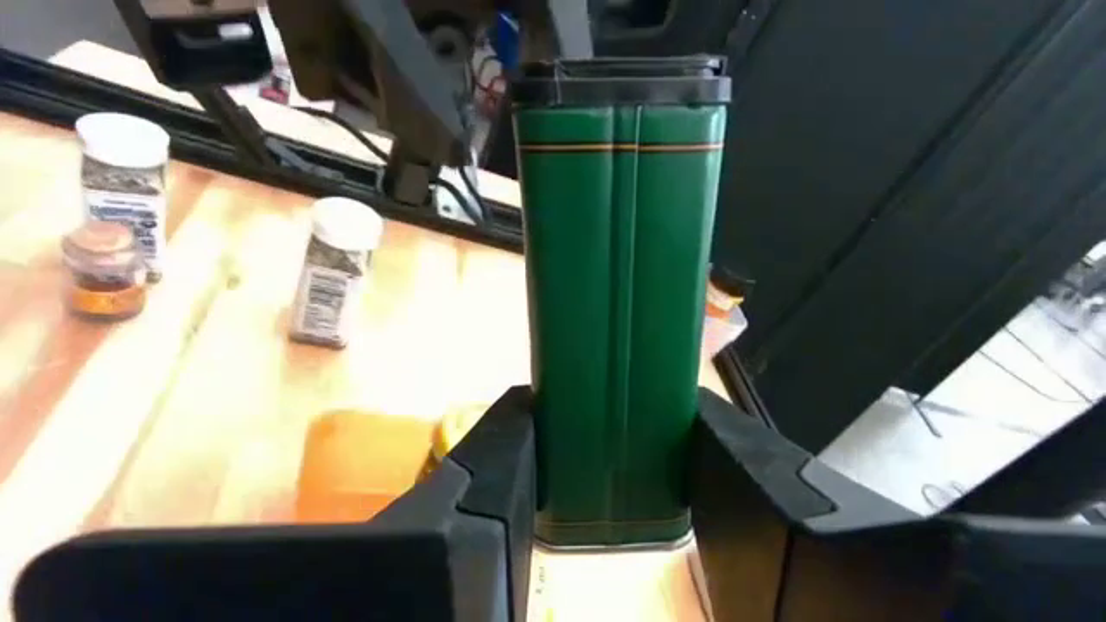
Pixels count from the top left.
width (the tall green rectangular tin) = 3 centimetres
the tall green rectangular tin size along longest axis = 8 centimetres
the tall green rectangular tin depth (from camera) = 8 centimetres
